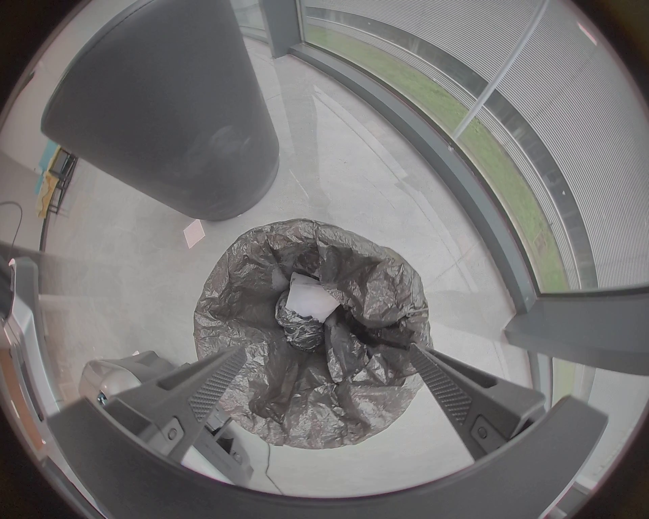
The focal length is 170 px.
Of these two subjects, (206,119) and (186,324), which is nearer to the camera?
(206,119)

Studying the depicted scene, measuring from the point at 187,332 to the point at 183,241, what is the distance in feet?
0.84

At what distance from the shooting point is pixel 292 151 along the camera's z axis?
427 millimetres

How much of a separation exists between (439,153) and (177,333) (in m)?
0.85

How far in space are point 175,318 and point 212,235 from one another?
0.865ft

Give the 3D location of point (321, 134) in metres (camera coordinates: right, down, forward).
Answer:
(-0.006, -0.354, 0.427)

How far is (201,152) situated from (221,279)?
190 millimetres

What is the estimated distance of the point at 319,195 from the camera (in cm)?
40.6

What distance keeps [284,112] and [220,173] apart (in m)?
0.38

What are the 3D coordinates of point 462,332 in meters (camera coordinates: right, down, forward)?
(0.351, 0.181, 0.350)

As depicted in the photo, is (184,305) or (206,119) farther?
(184,305)

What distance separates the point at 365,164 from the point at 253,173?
27.5 cm

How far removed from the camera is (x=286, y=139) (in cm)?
43.3

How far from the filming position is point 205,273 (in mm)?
401

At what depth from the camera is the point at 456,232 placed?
37.1 centimetres

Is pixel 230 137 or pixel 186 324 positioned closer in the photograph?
pixel 230 137

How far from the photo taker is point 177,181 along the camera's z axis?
21.2 cm

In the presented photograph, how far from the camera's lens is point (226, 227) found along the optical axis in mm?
411

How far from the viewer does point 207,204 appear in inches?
12.12

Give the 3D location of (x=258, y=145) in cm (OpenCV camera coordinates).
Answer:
(-12.2, -21.5, 27.9)

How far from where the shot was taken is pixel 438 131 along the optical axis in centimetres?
35.8
